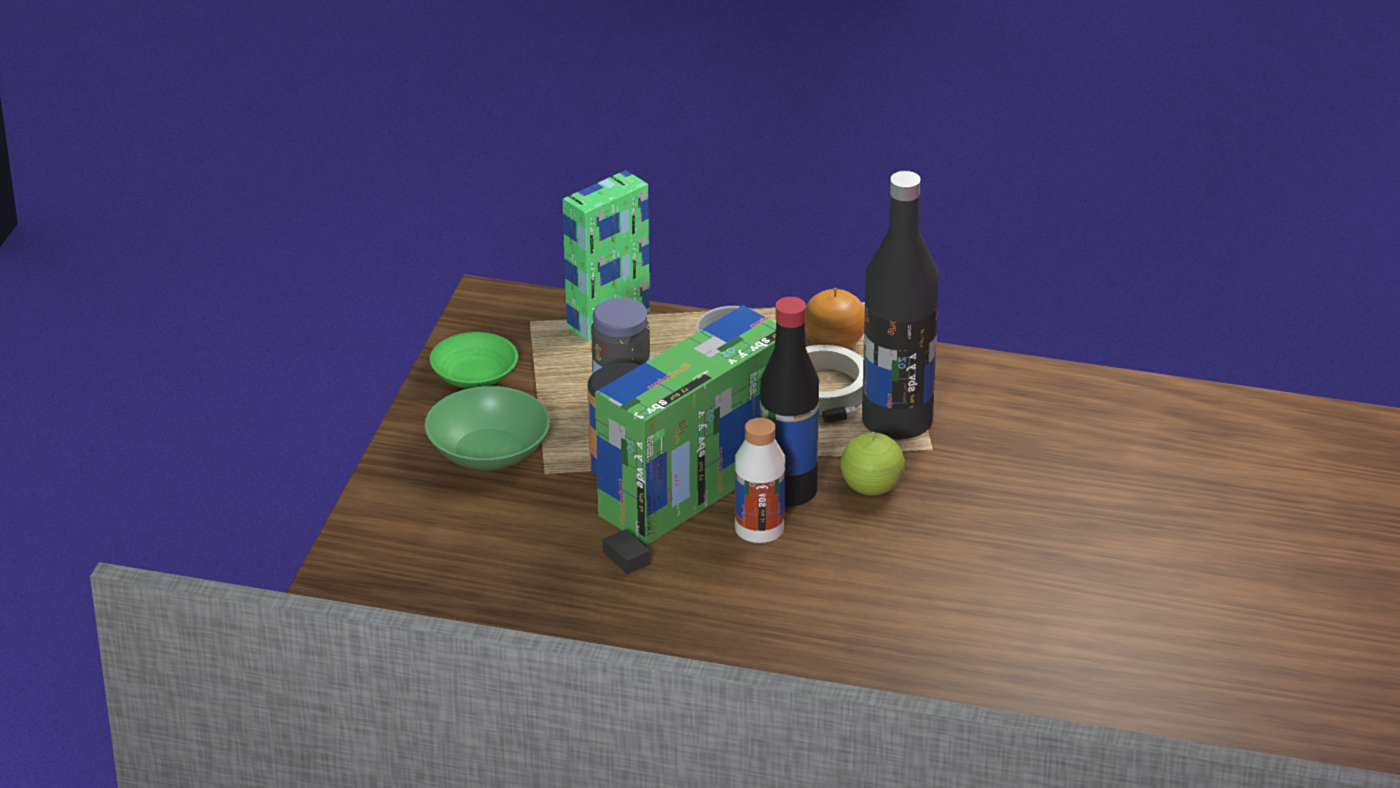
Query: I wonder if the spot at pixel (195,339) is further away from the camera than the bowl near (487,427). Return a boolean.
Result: True
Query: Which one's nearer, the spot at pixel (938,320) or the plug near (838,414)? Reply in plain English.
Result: Depth-wise, of the spot at pixel (938,320) and the plug near (838,414), the nearer is the plug near (838,414).
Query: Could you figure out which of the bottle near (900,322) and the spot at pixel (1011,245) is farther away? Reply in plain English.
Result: For the bottle near (900,322) versus the spot at pixel (1011,245), the deeper object is the spot at pixel (1011,245).
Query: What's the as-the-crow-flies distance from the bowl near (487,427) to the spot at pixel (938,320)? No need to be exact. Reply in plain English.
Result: The distance of the bowl near (487,427) from the spot at pixel (938,320) is about 1.9 meters.
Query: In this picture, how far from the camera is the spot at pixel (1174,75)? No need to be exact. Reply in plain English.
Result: The distance from the camera to the spot at pixel (1174,75) comes out to 6.2 meters.
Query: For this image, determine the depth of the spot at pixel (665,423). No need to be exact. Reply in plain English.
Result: The depth at the spot at pixel (665,423) is 3.6 meters.
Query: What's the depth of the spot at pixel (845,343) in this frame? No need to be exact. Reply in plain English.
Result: From the lens, the spot at pixel (845,343) is about 3.9 meters away.
